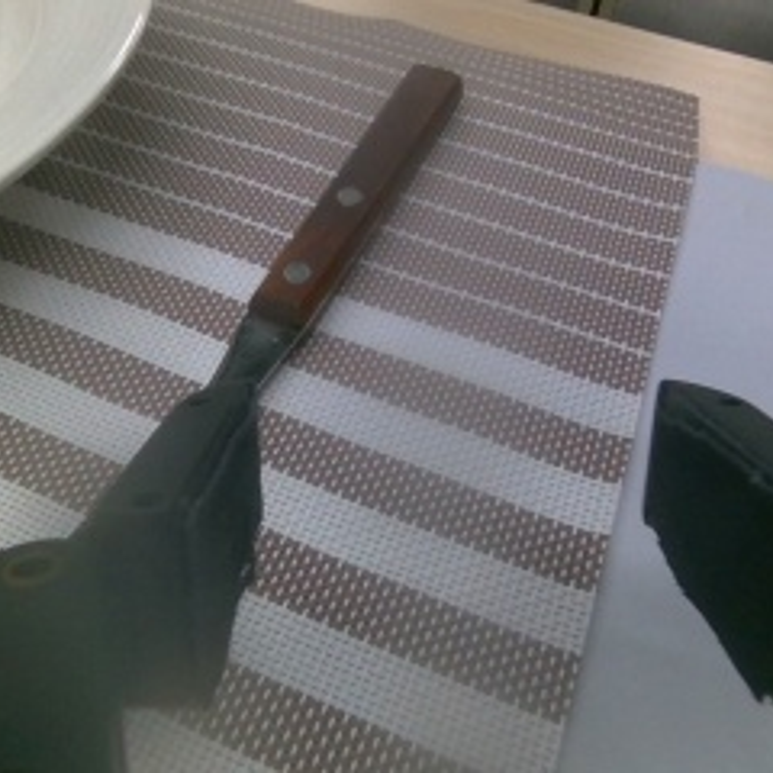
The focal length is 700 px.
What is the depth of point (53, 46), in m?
0.160
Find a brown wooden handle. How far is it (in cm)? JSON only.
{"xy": [310, 265], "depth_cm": 15.2}
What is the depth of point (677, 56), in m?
0.258
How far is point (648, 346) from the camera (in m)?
0.153
